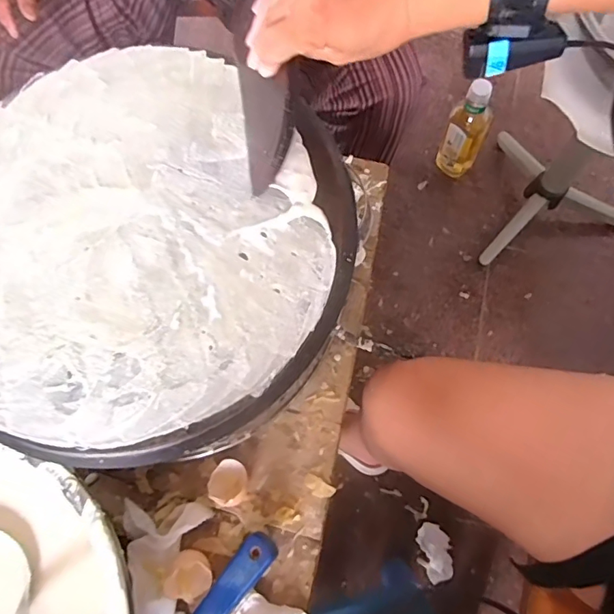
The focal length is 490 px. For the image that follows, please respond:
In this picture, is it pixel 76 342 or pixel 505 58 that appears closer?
pixel 505 58

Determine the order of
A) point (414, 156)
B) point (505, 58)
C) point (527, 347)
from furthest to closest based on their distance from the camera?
1. point (414, 156)
2. point (527, 347)
3. point (505, 58)

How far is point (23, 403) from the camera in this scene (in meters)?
0.39

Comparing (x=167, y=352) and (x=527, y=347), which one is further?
(x=527, y=347)

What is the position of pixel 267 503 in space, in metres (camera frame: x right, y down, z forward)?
(-0.039, 0.200, 0.498)

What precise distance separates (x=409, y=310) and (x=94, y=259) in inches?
28.68

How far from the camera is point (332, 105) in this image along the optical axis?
0.71 meters

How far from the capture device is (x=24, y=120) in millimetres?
459

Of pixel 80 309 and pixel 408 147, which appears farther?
pixel 408 147

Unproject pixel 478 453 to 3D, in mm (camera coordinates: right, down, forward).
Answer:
(155, 132, 428)

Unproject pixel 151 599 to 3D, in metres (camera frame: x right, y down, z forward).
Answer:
(-0.146, 0.279, 0.471)

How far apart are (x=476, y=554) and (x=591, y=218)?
0.74m

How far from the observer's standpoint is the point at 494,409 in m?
0.43

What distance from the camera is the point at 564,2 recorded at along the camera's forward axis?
0.985 feet

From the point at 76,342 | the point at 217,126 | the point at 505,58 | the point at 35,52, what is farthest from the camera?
the point at 35,52

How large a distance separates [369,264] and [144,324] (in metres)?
0.27

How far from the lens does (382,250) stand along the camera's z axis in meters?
1.06

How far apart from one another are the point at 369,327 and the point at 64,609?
0.71 m

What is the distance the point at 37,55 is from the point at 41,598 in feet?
2.24

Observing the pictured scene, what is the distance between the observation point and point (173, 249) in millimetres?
403

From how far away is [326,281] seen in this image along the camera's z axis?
397mm

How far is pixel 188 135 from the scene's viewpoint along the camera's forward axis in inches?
17.17

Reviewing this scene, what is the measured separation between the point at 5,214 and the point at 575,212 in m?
1.07
